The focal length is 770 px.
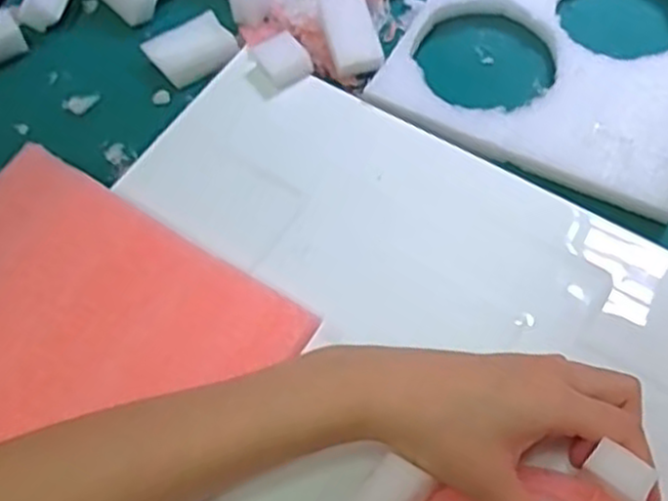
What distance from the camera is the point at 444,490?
0.973ft

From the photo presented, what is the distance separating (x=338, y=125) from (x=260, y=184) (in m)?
0.053

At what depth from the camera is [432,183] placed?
400mm

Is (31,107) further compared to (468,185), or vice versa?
(31,107)

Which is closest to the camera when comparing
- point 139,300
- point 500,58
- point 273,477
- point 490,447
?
point 490,447

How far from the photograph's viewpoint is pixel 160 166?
1.417 ft

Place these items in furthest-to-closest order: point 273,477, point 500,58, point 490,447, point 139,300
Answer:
point 500,58 → point 139,300 → point 273,477 → point 490,447

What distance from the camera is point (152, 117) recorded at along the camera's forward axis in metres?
0.458

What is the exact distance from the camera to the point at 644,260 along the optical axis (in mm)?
361

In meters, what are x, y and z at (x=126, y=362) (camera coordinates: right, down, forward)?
(-0.091, 0.052, 0.366)

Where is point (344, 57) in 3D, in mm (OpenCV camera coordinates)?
(8, -104, 438)

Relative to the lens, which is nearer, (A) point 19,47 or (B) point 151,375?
(B) point 151,375

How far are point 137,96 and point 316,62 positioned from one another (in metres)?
0.101

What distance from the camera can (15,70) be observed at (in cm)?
48.9

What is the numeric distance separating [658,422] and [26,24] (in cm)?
41.4

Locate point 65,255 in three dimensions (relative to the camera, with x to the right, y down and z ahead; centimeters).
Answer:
(-12.1, 0.4, 38.7)

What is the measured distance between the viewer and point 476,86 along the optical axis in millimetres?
428

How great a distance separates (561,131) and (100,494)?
279 mm

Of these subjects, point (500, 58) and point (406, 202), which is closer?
point (406, 202)

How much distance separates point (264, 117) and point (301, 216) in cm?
6.7

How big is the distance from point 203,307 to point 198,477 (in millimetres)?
100

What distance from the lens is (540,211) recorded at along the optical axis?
380mm

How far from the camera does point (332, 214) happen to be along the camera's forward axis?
1.310 ft
